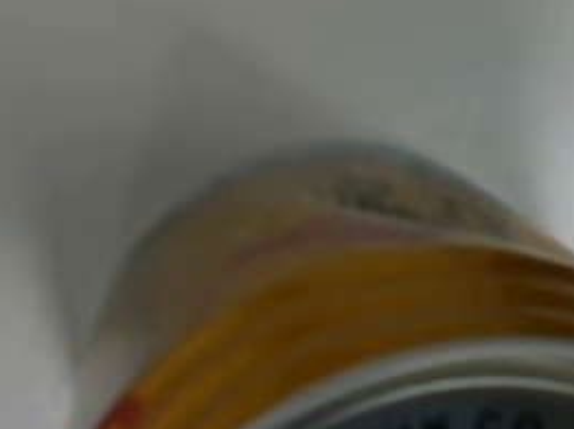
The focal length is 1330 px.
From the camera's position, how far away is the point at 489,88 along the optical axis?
6.16 inches

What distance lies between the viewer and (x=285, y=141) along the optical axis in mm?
157

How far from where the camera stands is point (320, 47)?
15.5cm

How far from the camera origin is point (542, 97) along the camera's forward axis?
0.157 m

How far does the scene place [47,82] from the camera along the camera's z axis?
0.155 m

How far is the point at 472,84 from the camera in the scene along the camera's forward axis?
15.6 cm

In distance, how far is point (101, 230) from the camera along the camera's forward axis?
15.8cm

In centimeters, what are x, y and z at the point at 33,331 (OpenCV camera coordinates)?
(-2.9, 1.4, 15.9)

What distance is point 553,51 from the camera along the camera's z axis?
156 mm

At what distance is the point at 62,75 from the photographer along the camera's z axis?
0.155m
